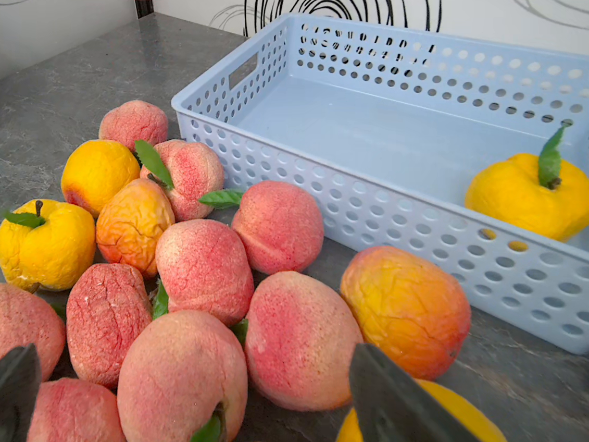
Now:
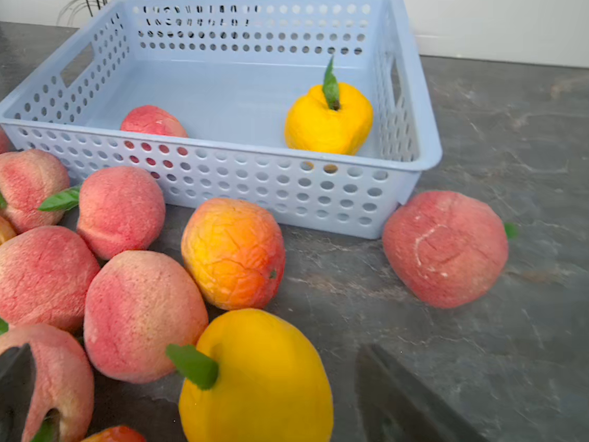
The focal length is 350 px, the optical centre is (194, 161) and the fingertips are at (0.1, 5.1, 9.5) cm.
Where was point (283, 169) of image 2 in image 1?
[481, 239]
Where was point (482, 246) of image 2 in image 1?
out of view
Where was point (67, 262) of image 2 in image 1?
[234, 263]
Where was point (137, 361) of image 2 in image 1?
[302, 389]
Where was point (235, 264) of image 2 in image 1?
[418, 327]
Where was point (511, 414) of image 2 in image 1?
out of view
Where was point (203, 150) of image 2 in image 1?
[385, 192]
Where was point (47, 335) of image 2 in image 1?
[220, 328]
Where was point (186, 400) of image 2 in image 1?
out of view
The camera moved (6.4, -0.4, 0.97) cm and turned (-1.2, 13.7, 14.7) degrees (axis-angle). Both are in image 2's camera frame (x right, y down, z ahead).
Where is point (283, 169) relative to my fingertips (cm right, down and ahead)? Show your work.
In image 1: (481, 239)
Lens distortion: small
With the camera's turn undone = (481, 239) rotated by (1.2, -13.7, -14.7) degrees = (370, 166)
Shift in x = 370 − 283 = 87 px
Pixels from centre = 370 − 194 = 176 px
Depth = (focal length × move right − pixels from centre × move ahead) / shift = (350 × 6.4 − 176 × 0.97) / 87 = (2240 − 170.72) / 87 = 2069.28 / 87 = 23.8 cm
Right of the camera = (x − centre x) × depth / focal length = (283 − 194) × 23.8 / 350 = 6.1 cm
Down from the camera = (y − centre y) × depth / focal length = (169 − 161) × 23.8 / 350 = 0.5 cm
Offset = (right, down, depth) − fingertips = (6.1, 0.5, 23.8) − (0.1, 5.1, 9.5) = (6.0, -4.6, 14.3) cm
If I closed now, would that point be between the fingertips? no
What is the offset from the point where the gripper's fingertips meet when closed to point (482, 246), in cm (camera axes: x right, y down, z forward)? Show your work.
In image 1: out of view, so can't triangulate
Depth by eye ≈ 19.9 cm
Right of the camera ≈ 16.5 cm
Down from the camera ≈ 4.5 cm
Offset = (right, down, depth) − fingertips = (16.5, 4.5, 19.9) − (0.1, 5.1, 9.5) = (16.4, -0.6, 10.4) cm
If I closed now, would that point be between the fingertips? no
